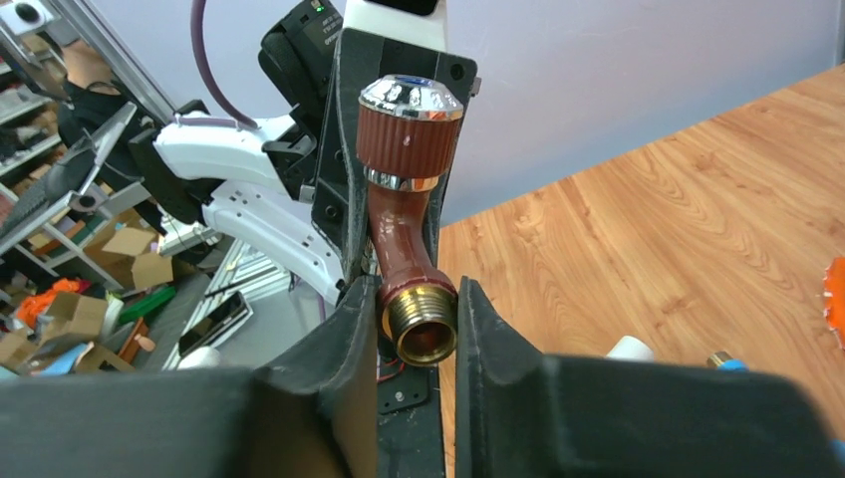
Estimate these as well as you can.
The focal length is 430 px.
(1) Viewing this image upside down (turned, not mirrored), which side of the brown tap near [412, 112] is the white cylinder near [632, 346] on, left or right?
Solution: Left
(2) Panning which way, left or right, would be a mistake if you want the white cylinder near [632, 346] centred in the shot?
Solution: Left
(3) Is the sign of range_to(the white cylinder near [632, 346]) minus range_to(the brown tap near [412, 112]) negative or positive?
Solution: Positive
